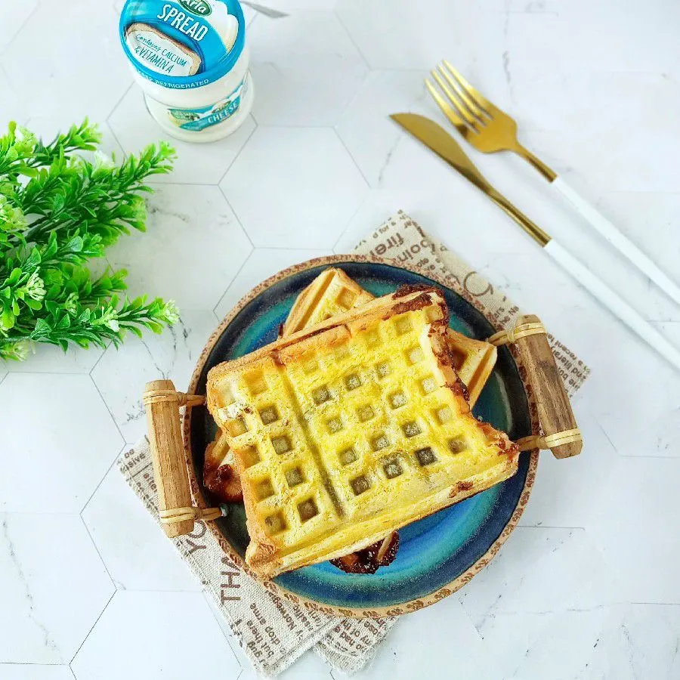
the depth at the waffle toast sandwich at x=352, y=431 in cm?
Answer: 45.0
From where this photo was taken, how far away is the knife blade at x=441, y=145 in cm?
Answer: 57.3
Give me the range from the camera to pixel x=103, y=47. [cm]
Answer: 59.0
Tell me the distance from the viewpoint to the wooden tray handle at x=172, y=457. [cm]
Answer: 45.4
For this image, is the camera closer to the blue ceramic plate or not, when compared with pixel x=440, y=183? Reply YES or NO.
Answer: YES
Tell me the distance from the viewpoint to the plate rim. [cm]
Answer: 48.4
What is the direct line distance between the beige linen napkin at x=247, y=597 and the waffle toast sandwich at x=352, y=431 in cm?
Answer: 13.7
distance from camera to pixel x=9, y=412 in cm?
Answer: 55.5
